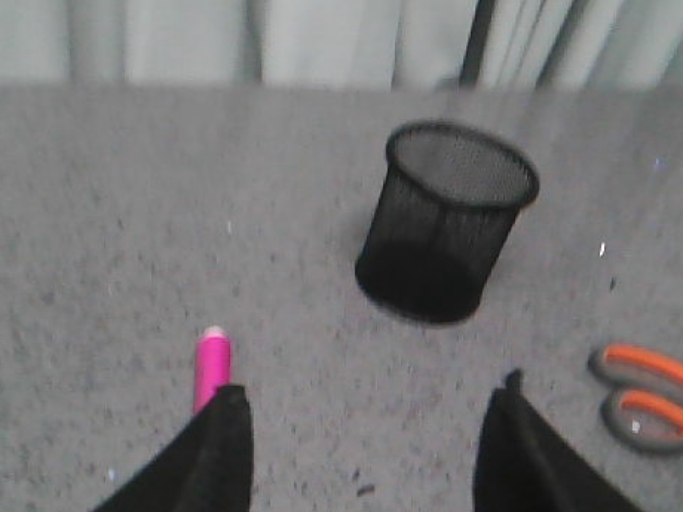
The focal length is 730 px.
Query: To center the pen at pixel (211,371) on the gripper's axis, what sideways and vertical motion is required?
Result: Move the gripper 7.4 cm left and 11.6 cm down.
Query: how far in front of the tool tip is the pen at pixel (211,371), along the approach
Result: I'd say 21.0 cm.
